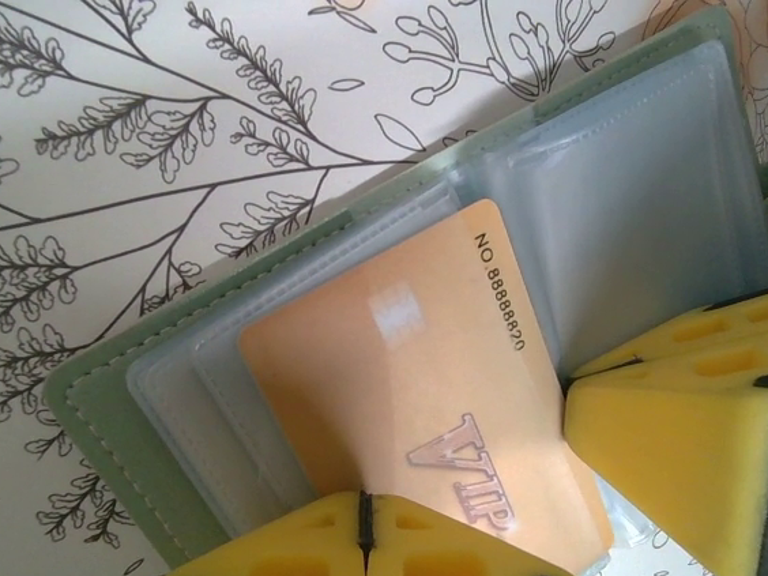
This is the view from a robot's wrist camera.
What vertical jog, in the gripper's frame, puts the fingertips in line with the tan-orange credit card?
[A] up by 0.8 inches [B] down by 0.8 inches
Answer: A
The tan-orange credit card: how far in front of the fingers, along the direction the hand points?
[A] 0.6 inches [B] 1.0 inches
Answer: A
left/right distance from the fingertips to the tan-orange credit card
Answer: right by 0.3 inches
